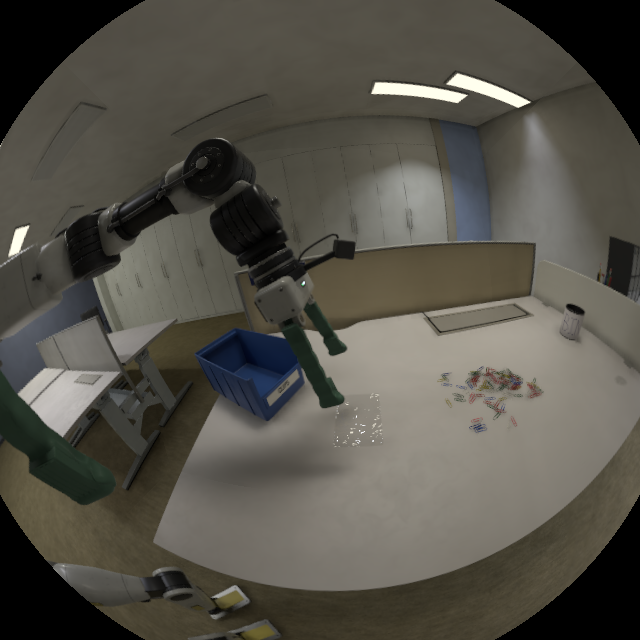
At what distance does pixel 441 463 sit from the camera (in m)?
0.267

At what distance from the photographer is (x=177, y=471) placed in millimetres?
945

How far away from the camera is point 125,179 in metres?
1.869

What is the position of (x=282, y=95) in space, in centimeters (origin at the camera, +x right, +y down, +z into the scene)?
(-39.7, -237.9, 143.0)

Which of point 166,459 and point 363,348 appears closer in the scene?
point 363,348

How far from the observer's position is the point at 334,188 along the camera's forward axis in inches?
103.40

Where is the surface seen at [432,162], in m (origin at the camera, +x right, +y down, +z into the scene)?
(1.643, -2.300, 2.334)

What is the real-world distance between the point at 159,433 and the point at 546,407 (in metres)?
2.097

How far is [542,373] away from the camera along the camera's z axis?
33.7 cm

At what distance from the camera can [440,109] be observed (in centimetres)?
167.2

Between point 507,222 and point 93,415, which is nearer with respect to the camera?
point 93,415

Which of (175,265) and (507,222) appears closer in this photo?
(507,222)

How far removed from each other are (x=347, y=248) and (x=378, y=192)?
2.997 meters

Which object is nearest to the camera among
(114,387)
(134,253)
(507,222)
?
(114,387)

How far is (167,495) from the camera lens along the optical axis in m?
0.773

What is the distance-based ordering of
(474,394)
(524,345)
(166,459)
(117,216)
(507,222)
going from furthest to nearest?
(507,222) → (166,459) → (524,345) → (474,394) → (117,216)

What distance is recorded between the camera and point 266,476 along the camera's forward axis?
306 millimetres

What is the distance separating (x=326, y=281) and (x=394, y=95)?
277.6cm

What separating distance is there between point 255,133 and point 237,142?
0.301 metres

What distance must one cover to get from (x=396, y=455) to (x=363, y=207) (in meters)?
3.039

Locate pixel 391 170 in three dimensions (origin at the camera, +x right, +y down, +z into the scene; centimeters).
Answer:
(99.7, -208.4, 246.0)

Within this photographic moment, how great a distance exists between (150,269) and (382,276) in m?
4.219

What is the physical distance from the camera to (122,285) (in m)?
3.291
